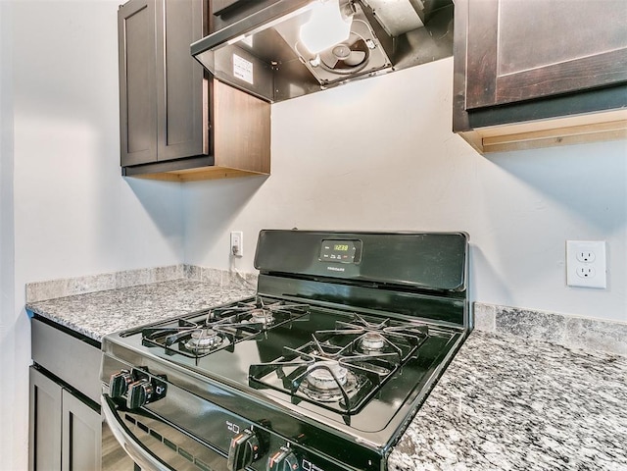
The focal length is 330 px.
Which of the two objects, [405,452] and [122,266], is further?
[122,266]

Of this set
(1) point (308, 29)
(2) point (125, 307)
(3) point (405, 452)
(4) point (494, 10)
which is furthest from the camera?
(2) point (125, 307)

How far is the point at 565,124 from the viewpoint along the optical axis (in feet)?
2.57

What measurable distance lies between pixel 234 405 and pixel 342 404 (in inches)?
8.0

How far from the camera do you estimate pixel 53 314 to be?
1.14 m

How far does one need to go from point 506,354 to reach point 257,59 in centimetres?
125

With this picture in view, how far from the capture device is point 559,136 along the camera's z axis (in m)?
0.86

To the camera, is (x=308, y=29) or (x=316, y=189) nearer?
(x=308, y=29)

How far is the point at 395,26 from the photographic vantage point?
1034 millimetres

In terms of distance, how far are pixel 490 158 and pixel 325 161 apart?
1.89 ft

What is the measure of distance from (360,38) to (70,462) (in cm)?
163

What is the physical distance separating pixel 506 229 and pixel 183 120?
1.18 meters

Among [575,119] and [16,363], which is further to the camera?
[16,363]

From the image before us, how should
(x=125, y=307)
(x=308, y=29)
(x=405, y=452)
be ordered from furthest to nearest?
(x=125, y=307) > (x=308, y=29) > (x=405, y=452)

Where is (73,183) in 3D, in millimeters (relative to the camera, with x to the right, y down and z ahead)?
(-999, -215, 1396)

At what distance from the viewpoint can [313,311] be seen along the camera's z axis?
43.7 inches

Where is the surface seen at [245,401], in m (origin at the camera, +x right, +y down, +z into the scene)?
(-0.12, 0.29, 0.59)

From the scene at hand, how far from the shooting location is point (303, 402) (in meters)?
0.55

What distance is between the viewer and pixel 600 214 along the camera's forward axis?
83cm

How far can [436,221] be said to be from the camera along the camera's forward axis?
1.06m

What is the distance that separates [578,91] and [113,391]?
1138 mm

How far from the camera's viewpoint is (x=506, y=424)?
510mm

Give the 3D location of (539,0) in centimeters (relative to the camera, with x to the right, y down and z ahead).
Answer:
(42, -44, 62)
